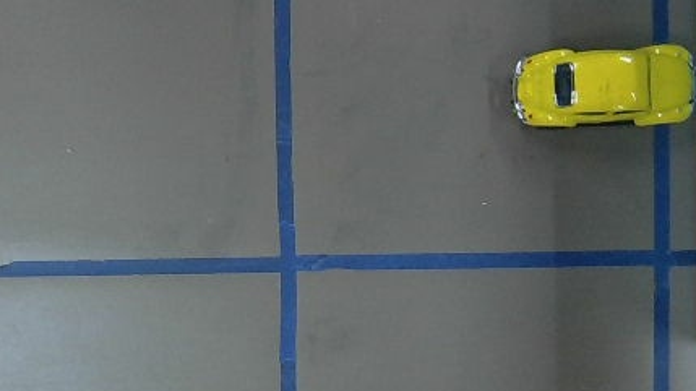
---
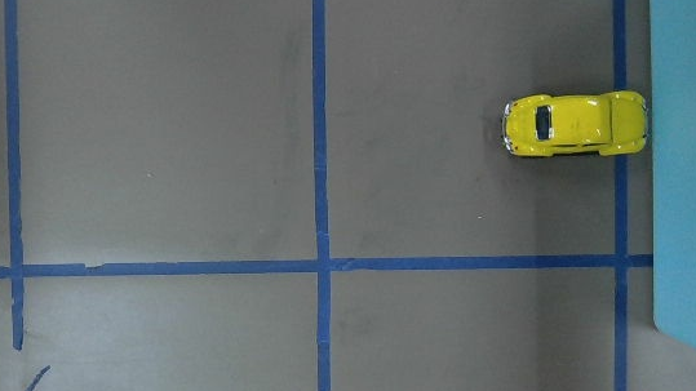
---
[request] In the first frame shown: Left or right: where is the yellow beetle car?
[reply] Right.
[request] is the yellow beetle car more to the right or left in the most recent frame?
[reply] Right.
